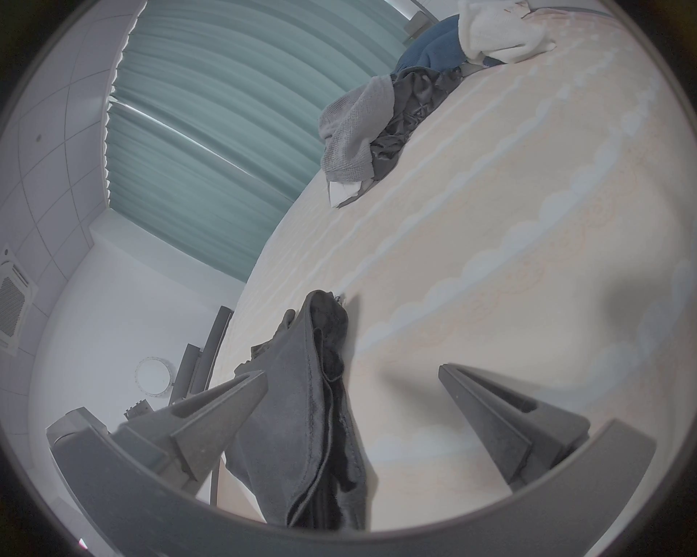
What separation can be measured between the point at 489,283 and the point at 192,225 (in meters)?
2.658

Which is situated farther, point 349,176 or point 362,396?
point 349,176

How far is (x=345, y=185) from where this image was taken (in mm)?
287

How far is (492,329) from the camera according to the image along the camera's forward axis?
76 mm

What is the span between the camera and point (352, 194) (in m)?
0.285

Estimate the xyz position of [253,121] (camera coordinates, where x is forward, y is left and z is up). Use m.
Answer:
(1.084, 0.726, 1.211)

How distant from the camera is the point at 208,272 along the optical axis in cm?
227.4

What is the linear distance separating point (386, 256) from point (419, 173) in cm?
10.8

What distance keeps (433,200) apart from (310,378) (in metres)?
0.183

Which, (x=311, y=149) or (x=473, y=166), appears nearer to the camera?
(x=473, y=166)

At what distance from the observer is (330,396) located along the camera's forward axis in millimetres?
126

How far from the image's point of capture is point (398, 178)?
219 millimetres

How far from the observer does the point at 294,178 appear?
1484mm

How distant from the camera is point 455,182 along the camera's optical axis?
13.5 cm

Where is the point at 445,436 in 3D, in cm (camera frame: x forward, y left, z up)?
(6.7, -4.7, -7.5)

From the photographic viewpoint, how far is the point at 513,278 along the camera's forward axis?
77 millimetres

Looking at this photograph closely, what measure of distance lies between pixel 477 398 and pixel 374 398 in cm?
7.2

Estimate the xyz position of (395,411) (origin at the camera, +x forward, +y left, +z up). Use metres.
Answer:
(0.094, -0.028, -0.078)

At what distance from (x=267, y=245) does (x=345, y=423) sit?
55.50 inches

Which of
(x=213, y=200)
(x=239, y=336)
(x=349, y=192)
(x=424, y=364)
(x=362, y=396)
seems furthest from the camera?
(x=213, y=200)

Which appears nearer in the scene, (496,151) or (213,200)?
(496,151)

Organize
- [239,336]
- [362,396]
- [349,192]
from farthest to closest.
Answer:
[239,336] → [349,192] → [362,396]

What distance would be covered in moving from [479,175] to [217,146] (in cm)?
192.9
